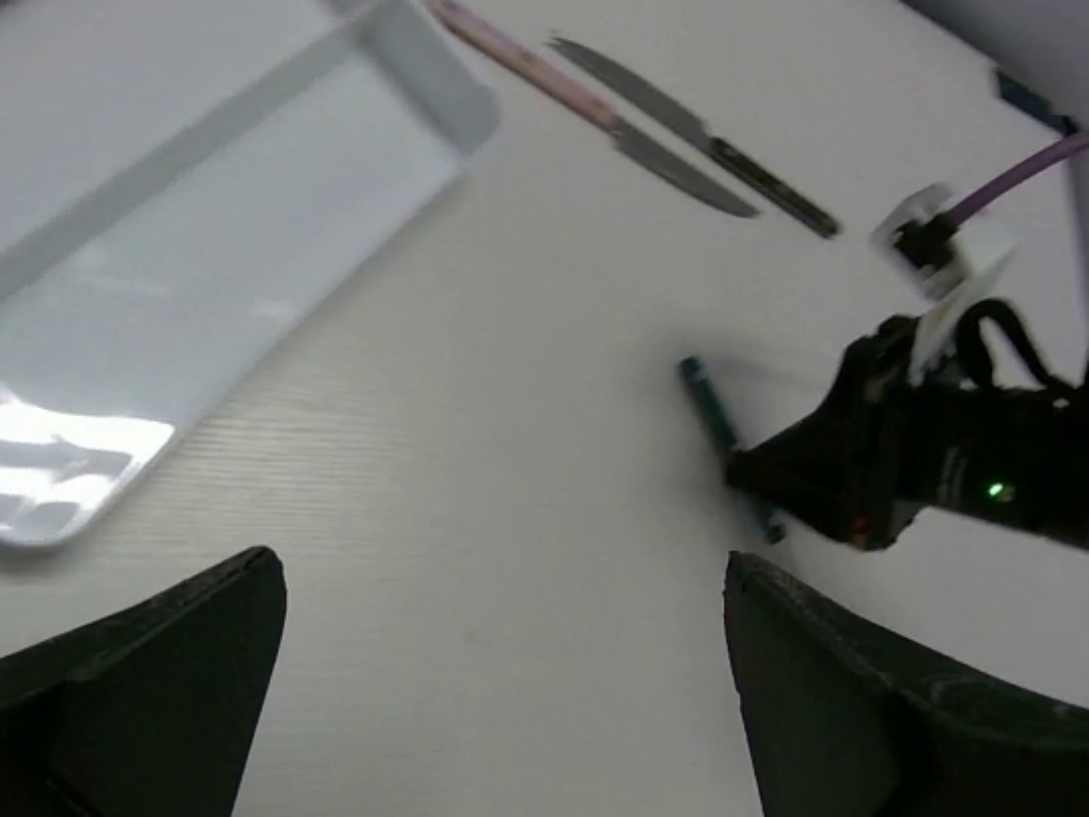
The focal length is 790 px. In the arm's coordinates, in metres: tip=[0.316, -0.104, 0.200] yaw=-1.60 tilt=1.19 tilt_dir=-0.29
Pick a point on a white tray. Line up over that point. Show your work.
White tray: pixel (115, 232)
Spot straight below the gripper: (253, 613)
Gap right in the picture ≈ -0.064 m
Gap up in the picture ≈ 0.140 m
Picture right, in the arm's axes = (cos(yaw), sin(yaw)) = (cos(-1.60), sin(-1.60)) = (-0.029, -1.000)
Picture up, in the arm's axes = (-sin(yaw), cos(yaw)) = (1.000, -0.029)
Move = gap right · picture right + gap up · picture up = -0.064 · (-0.029, -1.000) + 0.140 · (1.000, -0.029) = (0.142, 0.060) m
New position = tip + move = (0.316, -0.104) + (0.142, 0.060) = (0.458, -0.044) m
Distance to move = √(0.142² + 0.060²) = 0.154 m
Already lined up (within 0.02 m)? 0.154 ≥ 0.02, so no
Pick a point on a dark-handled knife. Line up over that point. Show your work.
Dark-handled knife: pixel (650, 97)
Spot straight below the gripper: (253, 613)
Gap right in the picture ≈ 0.200 m
Gap up in the picture ≈ 0.306 m
Picture right, in the arm's axes = (cos(yaw), sin(yaw)) = (cos(-1.60), sin(-1.60)) = (-0.029, -1.000)
Picture up, in the arm's axes = (-sin(yaw), cos(yaw)) = (1.000, -0.029)
Move = gap right · picture right + gap up · picture up = 0.200 · (-0.029, -1.000) + 0.306 · (1.000, -0.029) = (0.300, -0.209) m
New position = tip + move = (0.316, -0.104) + (0.300, -0.209) = (0.616, -0.313) m
Distance to move = √(0.300² + (-0.209)²) = 0.366 m
Already lined up (within 0.02 m)? 0.366 ≥ 0.02, so no
